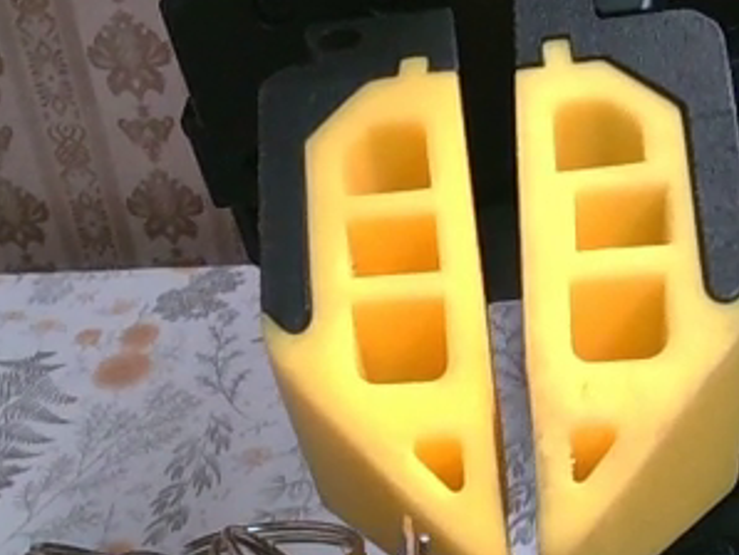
Q: How distant is the spot at pixel <447, 43> from the spot at pixel <311, 100>? [inches] Format: JSON
A: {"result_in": 0.8}
Q: How distant is the spot at pixel <221, 194> from the spot at pixel <531, 382>? [inches] Format: JSON
A: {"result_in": 3.1}
Q: How distant is the spot at pixel <544, 239> from the spot at pixel <142, 70>? [inches] Format: JSON
A: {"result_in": 27.9}
